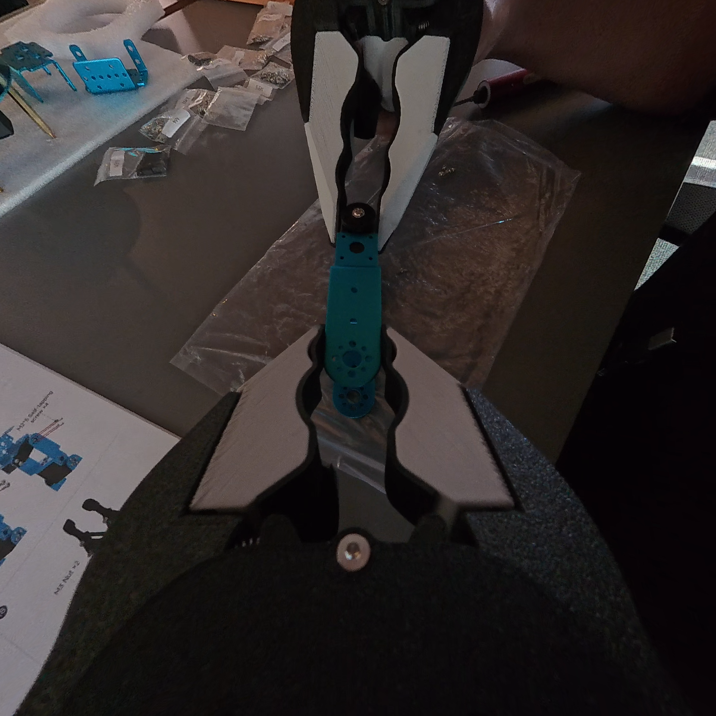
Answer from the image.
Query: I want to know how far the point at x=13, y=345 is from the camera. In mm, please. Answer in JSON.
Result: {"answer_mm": 197}
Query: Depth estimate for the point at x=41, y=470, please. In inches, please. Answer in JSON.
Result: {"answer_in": 6.6}
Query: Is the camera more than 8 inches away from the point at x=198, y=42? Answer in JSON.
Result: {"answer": true}
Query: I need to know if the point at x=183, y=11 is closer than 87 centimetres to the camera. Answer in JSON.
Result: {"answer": true}
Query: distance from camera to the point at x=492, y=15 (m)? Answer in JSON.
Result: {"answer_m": 0.185}
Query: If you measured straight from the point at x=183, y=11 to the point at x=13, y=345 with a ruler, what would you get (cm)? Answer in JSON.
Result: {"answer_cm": 45.7}
